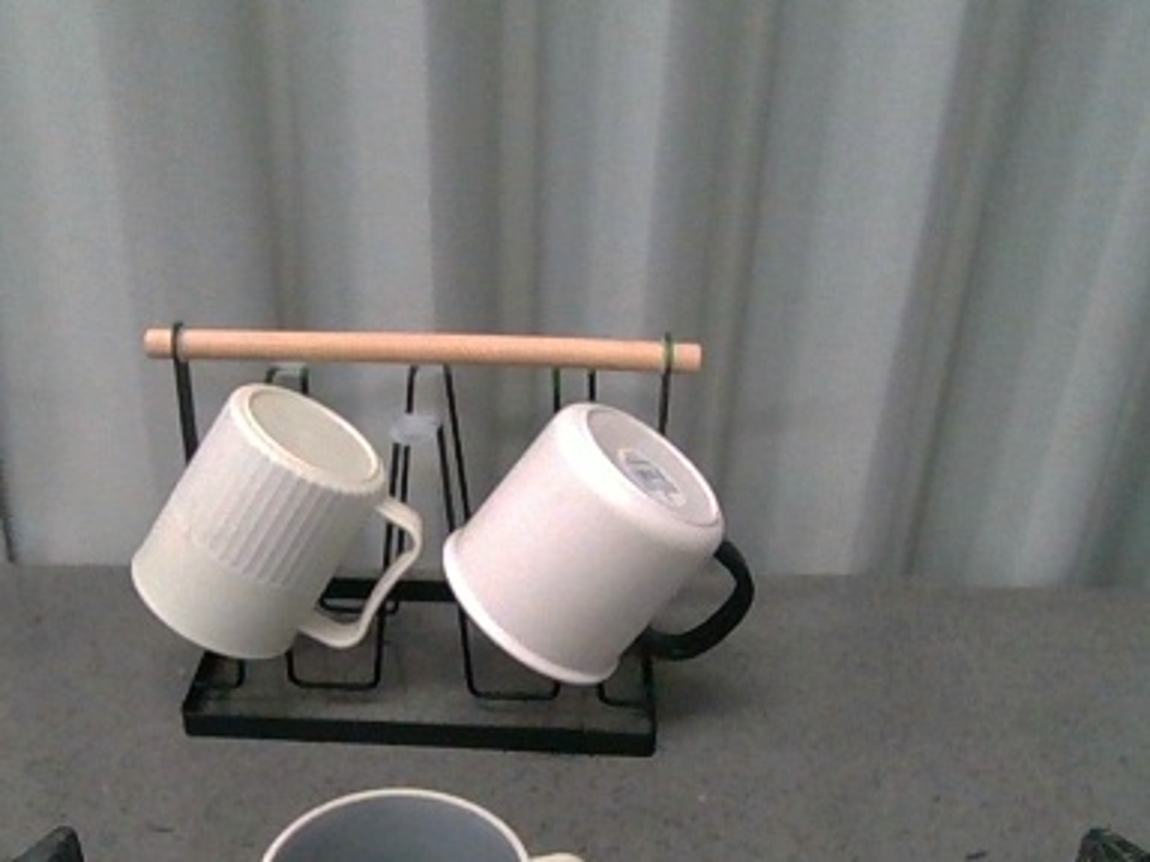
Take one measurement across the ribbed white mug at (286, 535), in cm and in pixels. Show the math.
Real size ≈ 11.6 cm
Edge pixels: (214, 654), (352, 430)
Apparent size = √((352 - 214)² + (654 - 430)²) = 263 px
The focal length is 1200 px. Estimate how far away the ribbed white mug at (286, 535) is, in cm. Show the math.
Distance from the camera = focal length · real size / apparent size = 1200 · 11.6 / 263 = 52.9 cm
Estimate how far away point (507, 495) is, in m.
0.503
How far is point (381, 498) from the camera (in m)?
0.518
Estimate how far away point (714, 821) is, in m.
0.521
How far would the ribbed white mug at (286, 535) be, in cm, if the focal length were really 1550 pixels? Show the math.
Distance from the camera = focal length · real size / apparent size = 1550 · 11.6 / 263 = 68.4 cm
